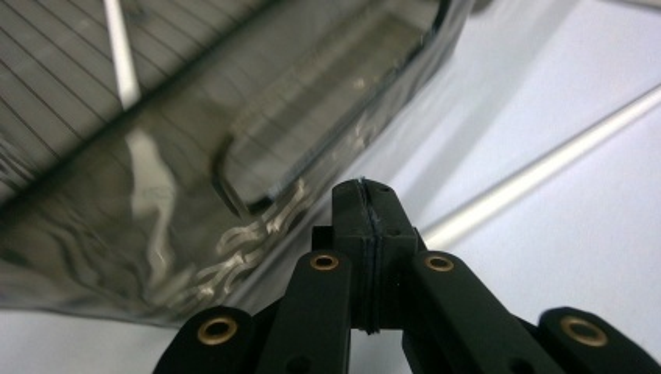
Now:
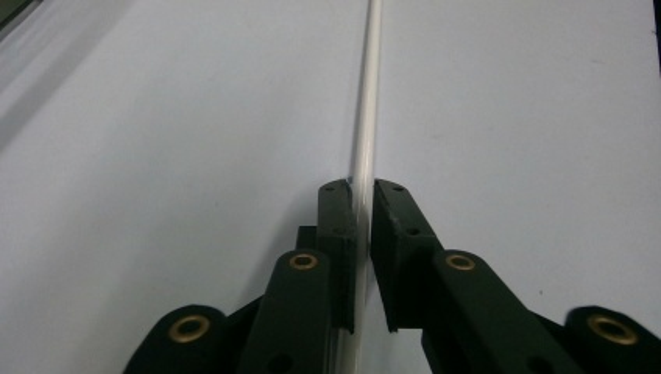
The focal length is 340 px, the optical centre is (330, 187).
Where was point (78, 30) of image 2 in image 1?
[475, 102]
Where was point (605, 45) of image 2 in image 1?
out of view
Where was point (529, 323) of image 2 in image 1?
on the gripper
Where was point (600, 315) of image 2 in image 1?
on the gripper
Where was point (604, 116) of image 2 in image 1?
out of view
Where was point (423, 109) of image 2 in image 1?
out of view
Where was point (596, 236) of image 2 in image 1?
out of view
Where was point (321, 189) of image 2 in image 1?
on the gripper
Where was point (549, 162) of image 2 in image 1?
out of view
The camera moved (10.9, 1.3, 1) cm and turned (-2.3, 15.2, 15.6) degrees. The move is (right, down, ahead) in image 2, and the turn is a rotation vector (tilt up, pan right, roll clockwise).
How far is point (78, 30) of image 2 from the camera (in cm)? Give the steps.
Same point in image 1: (475, 102)
Lens distortion: small
Corrected for the turn = (475, 102) rotated by (2.3, -15.2, -15.6) degrees = (352, 71)
Disparity in x = 352 - 78 = 274 px
Pixels from centre = 352 - 330 = 22 px
Depth = (focal length * move right - pixels from centre * move ahead) / disparity = (340 * 10.9 - 22 * 1) / 274 = (3706 - 22) / 274 = 3684 / 274 = 13.4 cm
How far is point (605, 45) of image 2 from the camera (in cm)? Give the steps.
Same point in image 1: out of view, so can't triangulate
Depth by eye: about 16.4 cm
